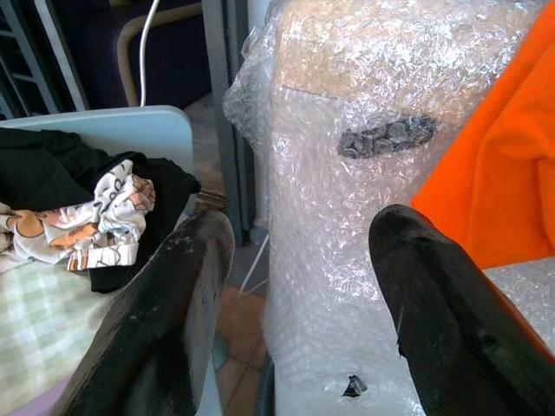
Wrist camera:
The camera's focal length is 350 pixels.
- I'd like the distance from the camera to the spot at pixel (x=131, y=154). Reply in plain English.
- Somewhere near 384 mm.
- Please identify which of the spot at pixel (x=480, y=198) and the spot at pixel (x=181, y=126) is nearest the camera. Reply in plain English.
- The spot at pixel (x=480, y=198) is nearer the lens.
- camera to the spot at pixel (x=419, y=103) distance pls
Reply in plain English.
- 187 mm.
- please estimate depth for the spot at pixel (x=179, y=185)
Reply in plain English.
- Roughly 401 mm from the viewpoint.
- How far from the camera would you say the spot at pixel (x=318, y=120) is? Reply in plain English.
- Close to 221 mm.
